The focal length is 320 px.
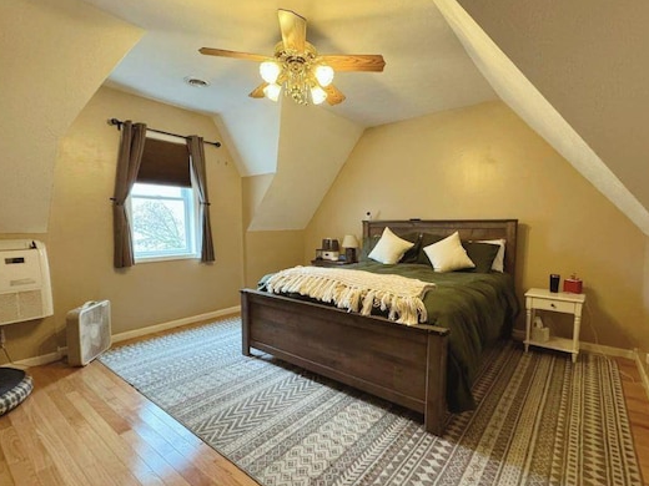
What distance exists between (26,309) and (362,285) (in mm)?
2784

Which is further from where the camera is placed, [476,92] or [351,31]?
[476,92]

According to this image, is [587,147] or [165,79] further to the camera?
[165,79]

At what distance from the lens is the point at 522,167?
325cm

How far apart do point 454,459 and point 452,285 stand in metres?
1.16

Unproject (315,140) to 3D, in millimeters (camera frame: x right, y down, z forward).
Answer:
(-95, -1313, 4166)

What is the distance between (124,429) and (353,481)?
1.44 meters

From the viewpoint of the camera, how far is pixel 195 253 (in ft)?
13.9

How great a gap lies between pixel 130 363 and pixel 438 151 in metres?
3.94

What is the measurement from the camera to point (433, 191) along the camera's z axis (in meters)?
3.89

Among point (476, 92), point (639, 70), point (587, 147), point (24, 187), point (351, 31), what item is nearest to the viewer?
point (639, 70)

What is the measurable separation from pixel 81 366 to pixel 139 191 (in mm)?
1895

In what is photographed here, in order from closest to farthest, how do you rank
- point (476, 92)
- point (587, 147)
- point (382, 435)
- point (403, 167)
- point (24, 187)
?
point (587, 147)
point (382, 435)
point (24, 187)
point (476, 92)
point (403, 167)

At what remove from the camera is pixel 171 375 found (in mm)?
2661

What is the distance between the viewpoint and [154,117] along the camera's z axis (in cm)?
374

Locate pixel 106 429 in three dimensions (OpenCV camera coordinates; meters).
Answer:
(-1.31, 1.14, 1.96)

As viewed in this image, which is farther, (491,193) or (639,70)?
(491,193)

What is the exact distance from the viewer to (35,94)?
93.9 inches

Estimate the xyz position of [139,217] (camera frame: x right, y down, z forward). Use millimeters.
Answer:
(-2106, -281, 3809)

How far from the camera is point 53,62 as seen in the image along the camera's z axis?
7.54ft

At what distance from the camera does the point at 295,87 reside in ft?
7.84

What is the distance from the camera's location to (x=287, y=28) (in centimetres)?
206

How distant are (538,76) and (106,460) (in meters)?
2.73
